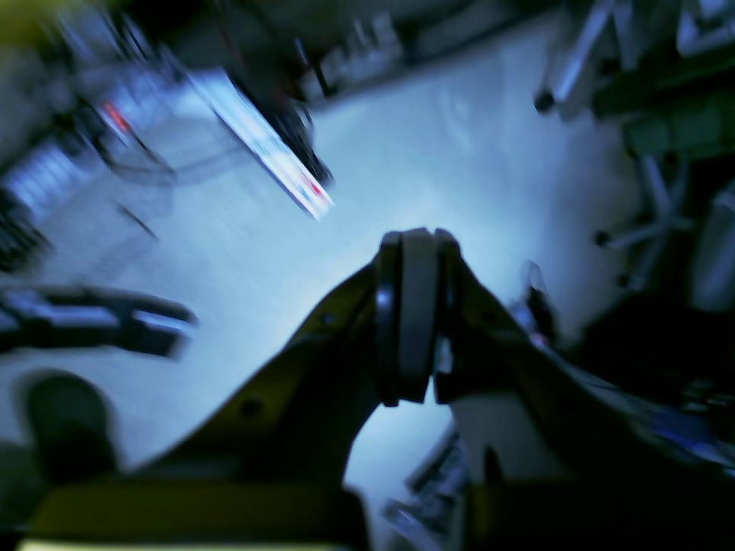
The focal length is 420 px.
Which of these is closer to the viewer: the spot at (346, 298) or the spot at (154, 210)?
The spot at (346, 298).
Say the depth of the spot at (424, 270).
92mm.
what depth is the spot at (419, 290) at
91mm.
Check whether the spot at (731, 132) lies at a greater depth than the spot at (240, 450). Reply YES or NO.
YES.
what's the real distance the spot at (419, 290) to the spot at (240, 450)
49mm.
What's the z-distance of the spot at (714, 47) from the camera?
832mm.
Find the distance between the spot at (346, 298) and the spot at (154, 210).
865mm.
